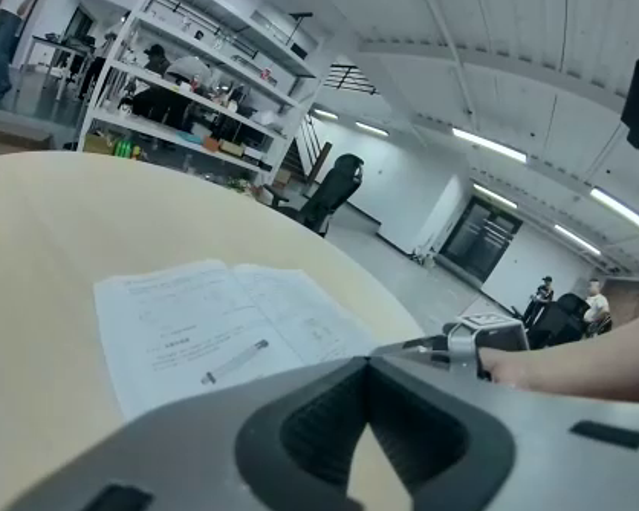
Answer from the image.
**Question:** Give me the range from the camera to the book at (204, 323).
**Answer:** 1ft

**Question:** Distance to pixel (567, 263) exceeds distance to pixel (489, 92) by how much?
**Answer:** 5ft

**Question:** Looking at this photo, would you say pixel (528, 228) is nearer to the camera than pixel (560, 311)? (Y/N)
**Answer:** N

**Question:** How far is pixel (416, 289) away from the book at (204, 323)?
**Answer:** 13ft

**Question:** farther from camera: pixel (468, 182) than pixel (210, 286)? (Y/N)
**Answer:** Y

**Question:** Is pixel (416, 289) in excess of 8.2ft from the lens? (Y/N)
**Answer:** Y

